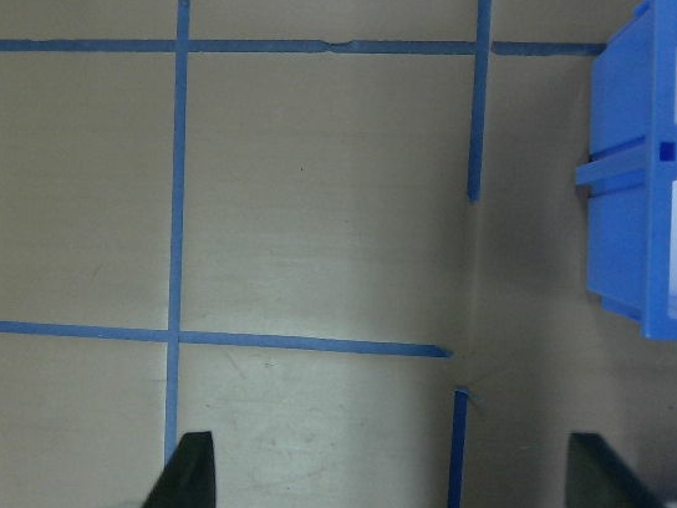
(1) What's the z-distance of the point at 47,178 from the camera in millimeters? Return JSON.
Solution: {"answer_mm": 442}
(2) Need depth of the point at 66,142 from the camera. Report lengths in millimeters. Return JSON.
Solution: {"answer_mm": 439}
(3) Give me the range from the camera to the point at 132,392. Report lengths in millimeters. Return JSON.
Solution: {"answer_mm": 447}
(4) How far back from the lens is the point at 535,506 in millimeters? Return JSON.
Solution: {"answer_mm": 430}
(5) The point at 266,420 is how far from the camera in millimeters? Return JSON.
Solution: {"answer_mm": 441}
